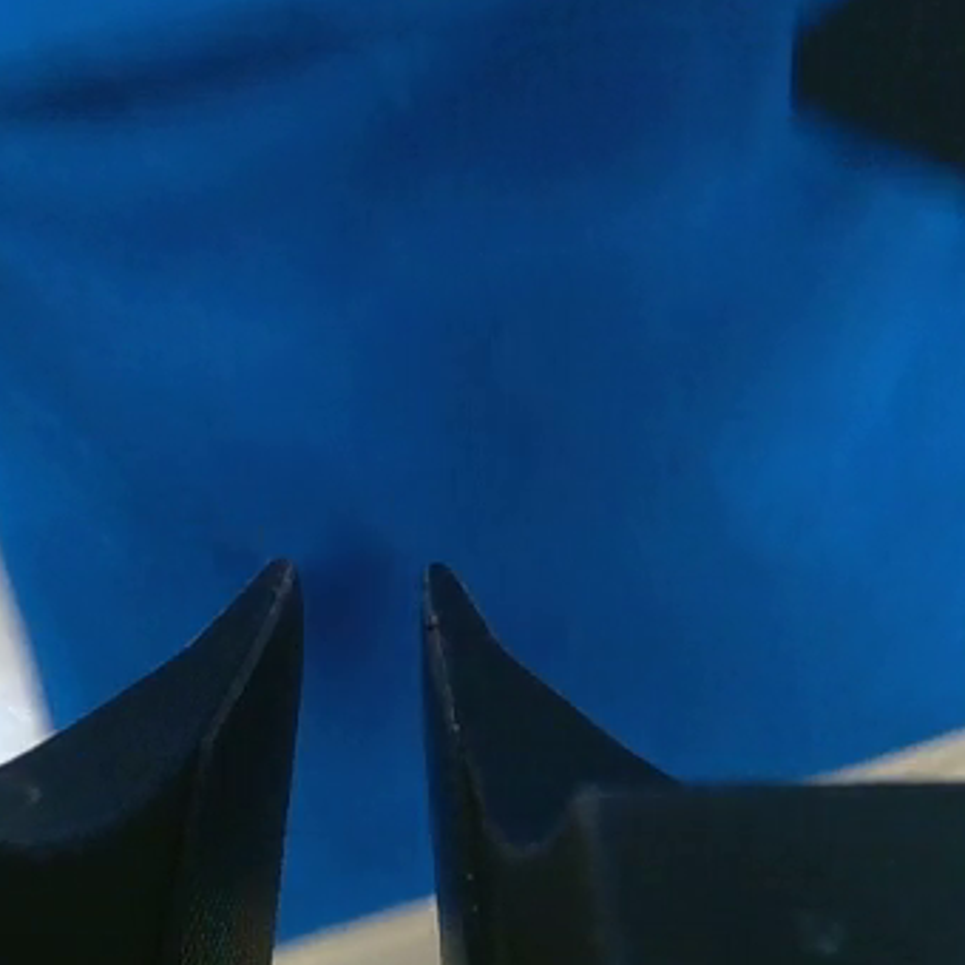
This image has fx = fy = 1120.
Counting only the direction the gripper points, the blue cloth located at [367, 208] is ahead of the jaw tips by 5.3 centimetres.
